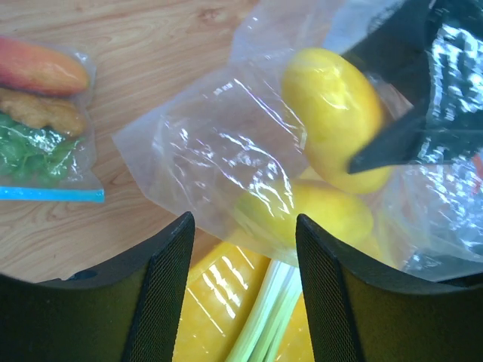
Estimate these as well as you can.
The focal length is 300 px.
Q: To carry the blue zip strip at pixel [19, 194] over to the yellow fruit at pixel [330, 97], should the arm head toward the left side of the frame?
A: no
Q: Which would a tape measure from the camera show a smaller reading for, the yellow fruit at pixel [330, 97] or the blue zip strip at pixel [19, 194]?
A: the yellow fruit
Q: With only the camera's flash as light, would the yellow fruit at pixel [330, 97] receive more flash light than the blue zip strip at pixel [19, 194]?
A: yes
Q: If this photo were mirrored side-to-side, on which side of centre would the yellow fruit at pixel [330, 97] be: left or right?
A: left
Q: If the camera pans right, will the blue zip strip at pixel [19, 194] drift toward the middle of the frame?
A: no
